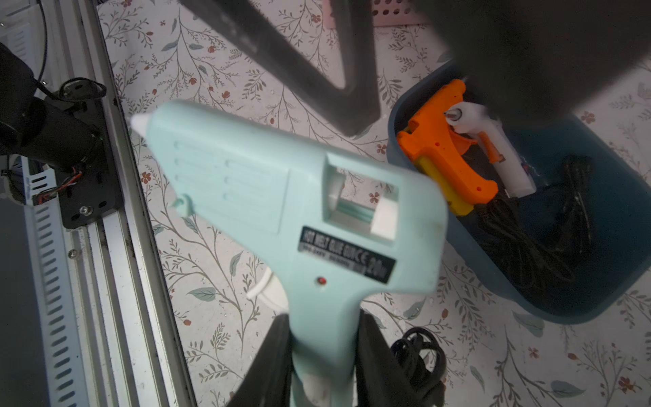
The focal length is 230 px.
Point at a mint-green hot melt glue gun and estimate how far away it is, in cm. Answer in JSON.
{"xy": [252, 175], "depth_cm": 6.5}
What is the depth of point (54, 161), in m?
0.280
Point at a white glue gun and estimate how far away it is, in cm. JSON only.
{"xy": [466, 116], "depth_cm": 23.4}
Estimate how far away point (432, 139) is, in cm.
24.2
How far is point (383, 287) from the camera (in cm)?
6.4
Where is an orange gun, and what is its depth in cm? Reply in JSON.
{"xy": [430, 139], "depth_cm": 24.2}
